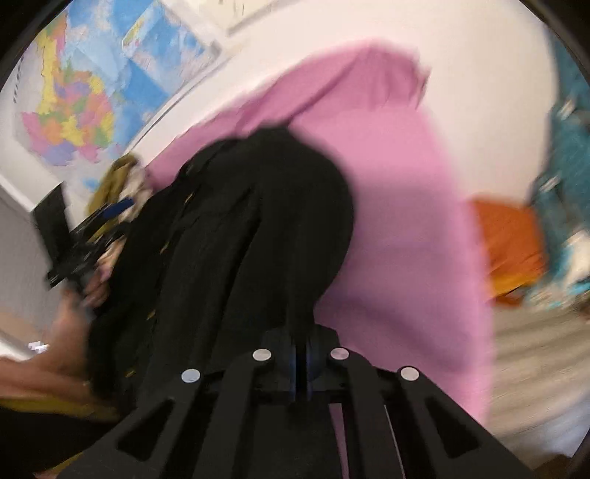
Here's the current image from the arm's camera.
Prompt: how far the surface at (403, 102) from the surface at (228, 67)
(Unit: centimetres) Round it.
Response: 30 cm.

Prompt: How far is the surface at (402, 117) located from the surface at (199, 113)? (Unit: centimetres) Round it.
Response: 39 cm.

Prompt: Could you check if the surface at (134, 196) is closer to the camera than 30 cm? Return a boolean.
Response: False

Prompt: So how far away from us is the surface at (472, 143) in this picture? (Unit: centimetres) Round it.
Response: 32 cm.

